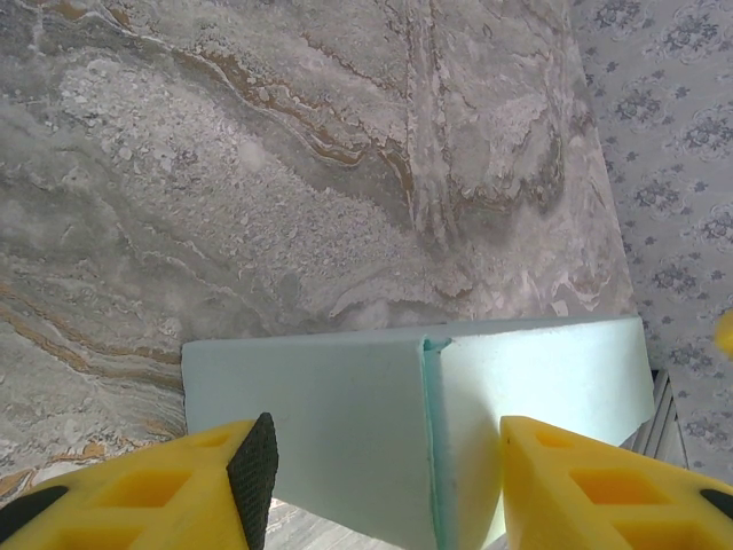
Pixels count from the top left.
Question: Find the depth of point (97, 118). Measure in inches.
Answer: 5.5

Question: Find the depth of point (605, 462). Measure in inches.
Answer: 2.8

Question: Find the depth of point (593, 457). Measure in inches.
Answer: 2.8

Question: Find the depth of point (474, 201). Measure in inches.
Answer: 11.9

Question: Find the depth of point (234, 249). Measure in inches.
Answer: 6.6

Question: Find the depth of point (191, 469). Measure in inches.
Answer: 2.7

